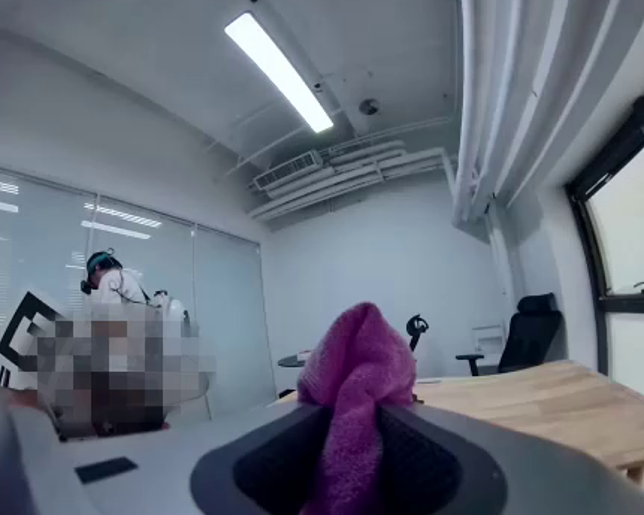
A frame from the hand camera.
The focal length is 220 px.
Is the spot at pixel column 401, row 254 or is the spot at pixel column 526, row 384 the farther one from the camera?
The spot at pixel column 401, row 254

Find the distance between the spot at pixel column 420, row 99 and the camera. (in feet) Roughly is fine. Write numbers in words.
Seven feet

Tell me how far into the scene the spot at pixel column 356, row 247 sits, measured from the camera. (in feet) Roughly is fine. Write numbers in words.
Ten feet

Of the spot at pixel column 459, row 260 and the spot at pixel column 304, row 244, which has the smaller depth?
The spot at pixel column 459, row 260

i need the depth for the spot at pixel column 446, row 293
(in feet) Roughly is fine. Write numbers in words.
Seven feet

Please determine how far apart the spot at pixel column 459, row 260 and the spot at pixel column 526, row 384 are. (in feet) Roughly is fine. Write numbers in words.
Six feet

